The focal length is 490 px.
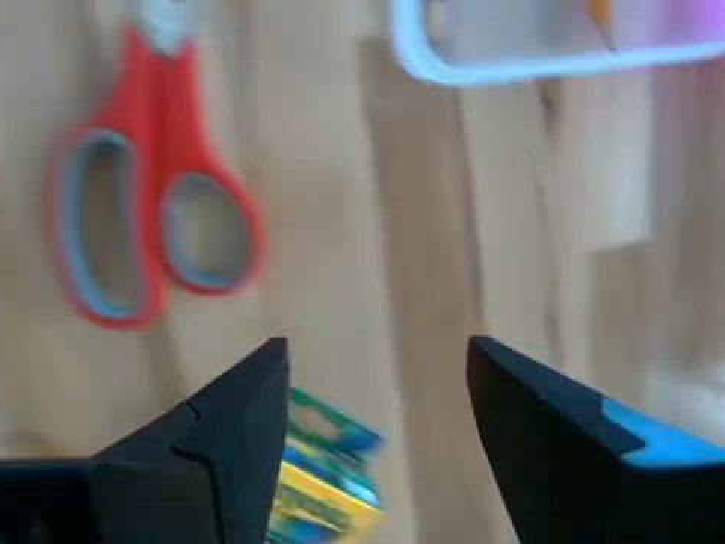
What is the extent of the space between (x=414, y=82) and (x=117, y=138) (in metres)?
0.112

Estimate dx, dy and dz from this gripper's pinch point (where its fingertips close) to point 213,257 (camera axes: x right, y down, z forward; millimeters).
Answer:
(-63, -25, 79)

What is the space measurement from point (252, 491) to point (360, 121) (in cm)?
15.0

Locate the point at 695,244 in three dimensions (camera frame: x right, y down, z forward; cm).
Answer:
(16.6, -1.4, 25.2)

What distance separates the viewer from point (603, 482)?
0.205 ft

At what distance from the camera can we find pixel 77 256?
17.4 centimetres

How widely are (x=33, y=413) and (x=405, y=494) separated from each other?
169mm

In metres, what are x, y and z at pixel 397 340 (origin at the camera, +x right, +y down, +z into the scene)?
(0.015, 0.031, 0.220)

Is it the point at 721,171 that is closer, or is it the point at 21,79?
the point at 21,79

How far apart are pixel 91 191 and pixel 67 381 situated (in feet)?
0.246

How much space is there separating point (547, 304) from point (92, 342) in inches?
7.84

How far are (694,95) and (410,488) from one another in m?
0.227

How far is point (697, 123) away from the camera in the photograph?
23.5 cm

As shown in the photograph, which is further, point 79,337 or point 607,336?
point 607,336

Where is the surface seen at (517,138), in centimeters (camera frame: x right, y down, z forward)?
(6.5, -5.7, 21.2)

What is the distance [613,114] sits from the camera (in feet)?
0.727

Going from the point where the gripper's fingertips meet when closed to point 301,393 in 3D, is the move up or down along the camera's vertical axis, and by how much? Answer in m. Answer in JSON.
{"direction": "down", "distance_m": 0.034}

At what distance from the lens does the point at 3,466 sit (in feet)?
0.113

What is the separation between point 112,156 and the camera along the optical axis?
170mm

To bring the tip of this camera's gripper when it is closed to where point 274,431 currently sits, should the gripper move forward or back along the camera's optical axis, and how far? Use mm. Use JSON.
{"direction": "back", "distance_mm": 23}

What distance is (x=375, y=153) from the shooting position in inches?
7.74

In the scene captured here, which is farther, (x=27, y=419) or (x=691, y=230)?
(x=691, y=230)

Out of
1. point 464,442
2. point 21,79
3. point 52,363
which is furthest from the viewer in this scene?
point 464,442

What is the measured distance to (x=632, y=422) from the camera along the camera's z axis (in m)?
0.068

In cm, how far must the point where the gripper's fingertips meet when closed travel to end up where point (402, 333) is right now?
11.1

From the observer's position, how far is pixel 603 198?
0.758ft

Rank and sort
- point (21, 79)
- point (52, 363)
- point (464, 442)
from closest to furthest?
1. point (21, 79)
2. point (52, 363)
3. point (464, 442)
